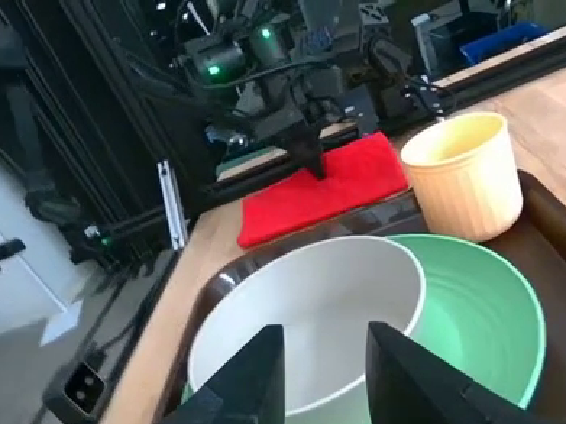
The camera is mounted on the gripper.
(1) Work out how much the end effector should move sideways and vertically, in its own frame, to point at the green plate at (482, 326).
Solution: Right by 5.0 inches, down by 3.8 inches.
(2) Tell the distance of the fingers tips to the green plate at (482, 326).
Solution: 9.6 inches.
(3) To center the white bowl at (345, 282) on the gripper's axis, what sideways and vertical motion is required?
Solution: Right by 1.7 inches, down by 3.7 inches.
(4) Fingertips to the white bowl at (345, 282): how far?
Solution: 10.9 inches.
